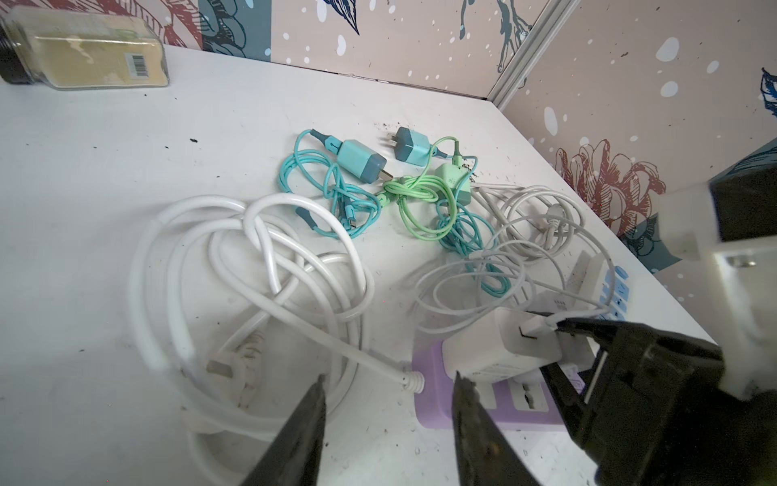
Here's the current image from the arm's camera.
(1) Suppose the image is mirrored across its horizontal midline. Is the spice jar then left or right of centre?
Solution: left
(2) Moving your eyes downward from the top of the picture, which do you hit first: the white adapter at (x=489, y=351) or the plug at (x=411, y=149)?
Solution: the plug
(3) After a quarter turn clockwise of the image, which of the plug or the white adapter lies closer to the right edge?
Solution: the plug
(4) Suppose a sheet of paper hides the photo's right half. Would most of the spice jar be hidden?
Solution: no
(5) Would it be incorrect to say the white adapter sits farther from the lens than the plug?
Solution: yes
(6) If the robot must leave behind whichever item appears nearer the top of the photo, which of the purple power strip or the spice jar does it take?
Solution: the purple power strip
